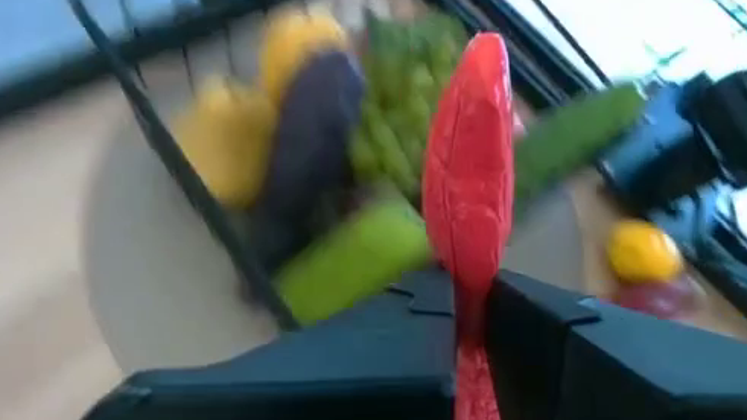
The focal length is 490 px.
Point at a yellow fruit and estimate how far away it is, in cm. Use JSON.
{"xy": [644, 251], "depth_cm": 42.5}
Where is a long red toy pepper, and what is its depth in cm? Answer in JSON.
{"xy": [467, 172], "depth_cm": 10.3}
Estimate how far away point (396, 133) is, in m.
0.34
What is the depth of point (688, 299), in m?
0.44
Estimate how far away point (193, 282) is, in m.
0.31
